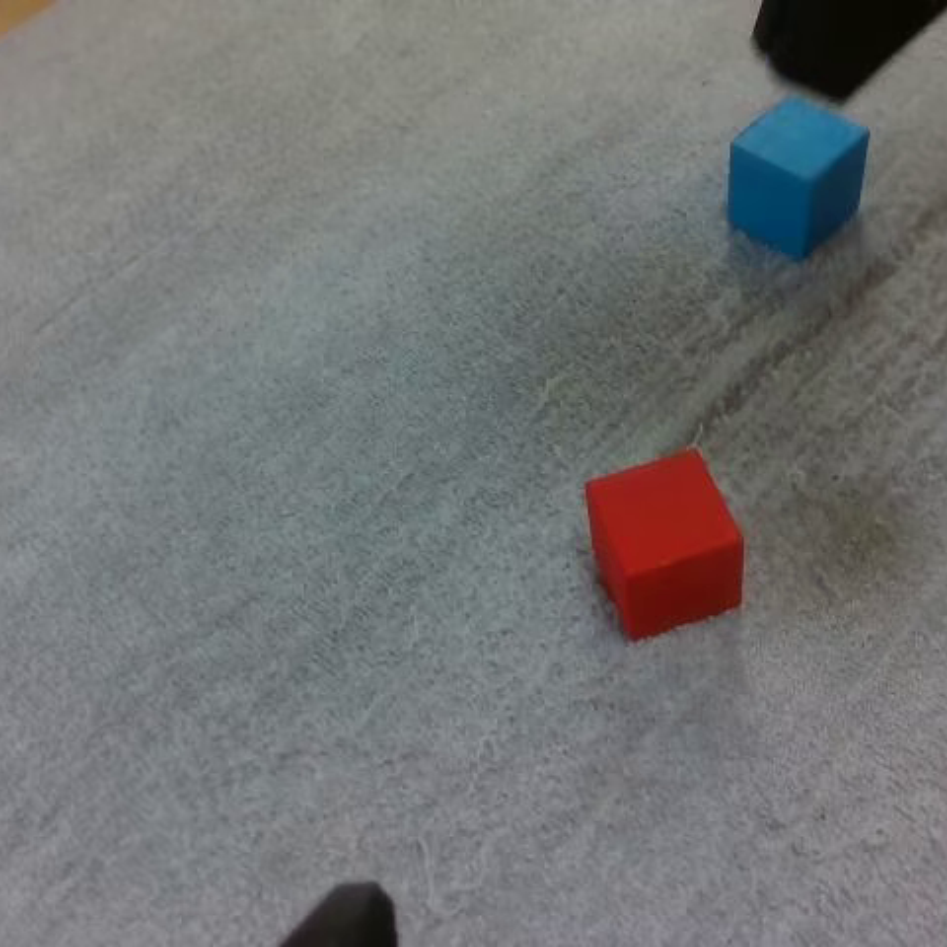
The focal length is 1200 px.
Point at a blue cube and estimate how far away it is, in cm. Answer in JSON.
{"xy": [798, 174], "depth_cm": 43.5}
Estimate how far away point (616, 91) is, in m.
0.520
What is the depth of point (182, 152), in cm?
51.2
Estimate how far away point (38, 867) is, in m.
0.346
